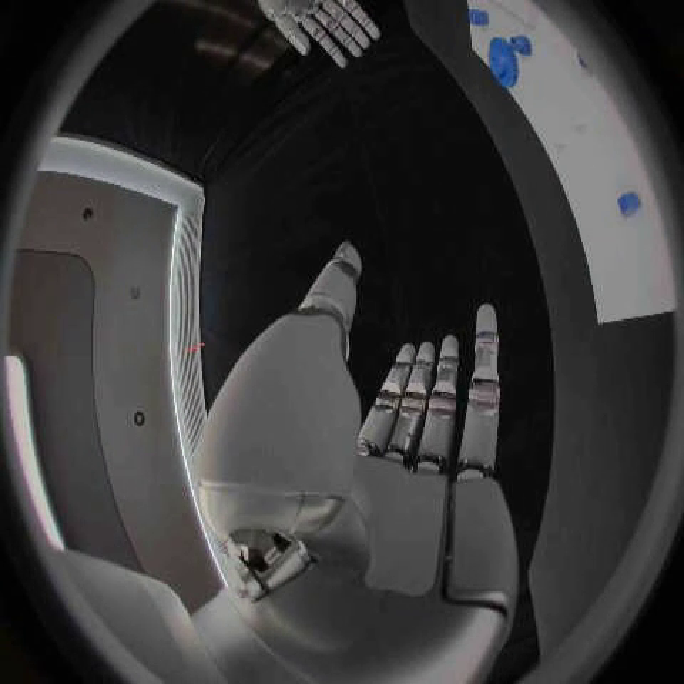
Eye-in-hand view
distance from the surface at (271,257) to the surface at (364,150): 54.5 centimetres
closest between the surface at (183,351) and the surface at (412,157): the surface at (412,157)
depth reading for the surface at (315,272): 72.0 centimetres
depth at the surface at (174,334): 105.8 centimetres
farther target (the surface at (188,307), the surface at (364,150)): the surface at (188,307)
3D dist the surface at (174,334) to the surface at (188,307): 18.7 centimetres
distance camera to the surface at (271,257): 83.1 centimetres
